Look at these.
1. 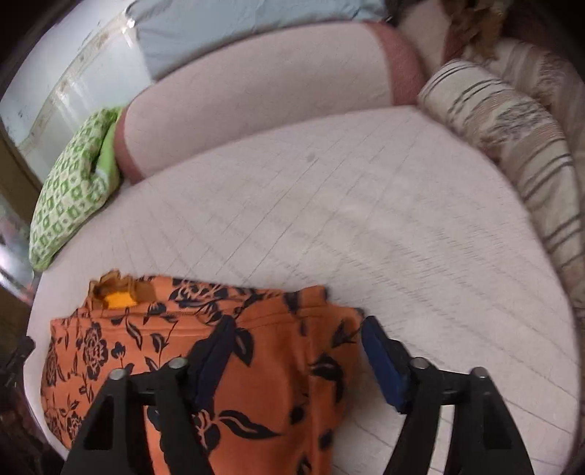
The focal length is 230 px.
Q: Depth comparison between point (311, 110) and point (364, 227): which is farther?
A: Point (311, 110)
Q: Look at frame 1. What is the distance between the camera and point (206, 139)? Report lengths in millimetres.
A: 422 mm
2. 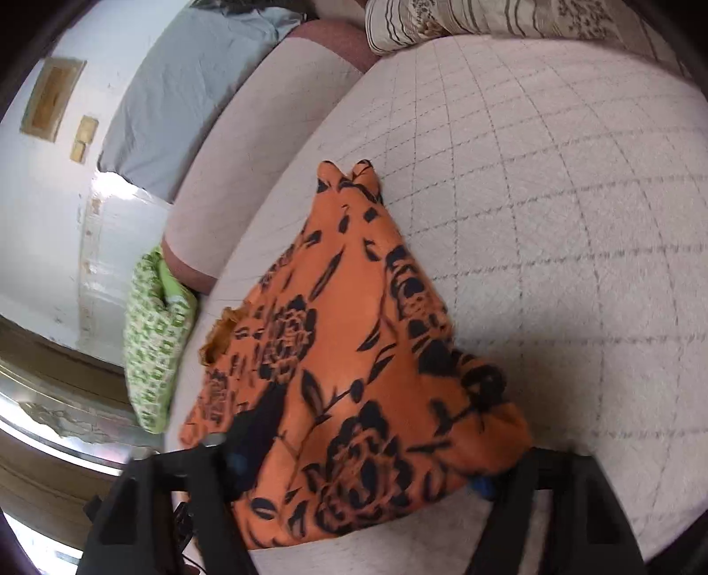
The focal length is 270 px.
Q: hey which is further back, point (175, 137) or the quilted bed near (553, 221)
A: Point (175, 137)
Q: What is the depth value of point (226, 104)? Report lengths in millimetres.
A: 480 mm
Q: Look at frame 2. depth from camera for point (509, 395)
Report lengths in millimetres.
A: 97 mm
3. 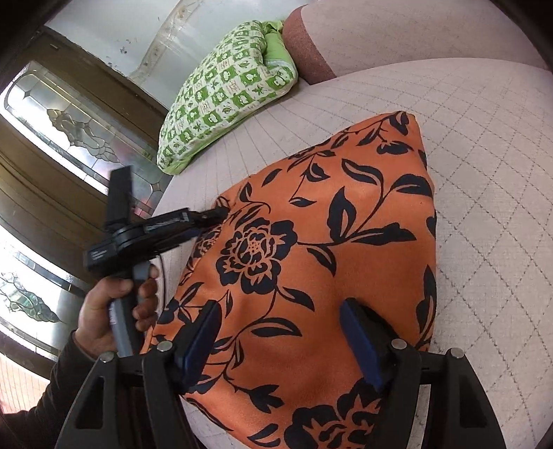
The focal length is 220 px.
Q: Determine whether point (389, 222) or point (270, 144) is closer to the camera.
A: Point (389, 222)
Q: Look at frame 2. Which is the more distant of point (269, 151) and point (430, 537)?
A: Point (269, 151)
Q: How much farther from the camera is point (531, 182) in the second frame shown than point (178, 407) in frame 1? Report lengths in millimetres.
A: 65 mm
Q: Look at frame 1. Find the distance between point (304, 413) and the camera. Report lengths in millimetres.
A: 113 mm
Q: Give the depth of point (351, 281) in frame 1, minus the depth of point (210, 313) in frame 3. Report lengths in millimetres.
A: 80 mm
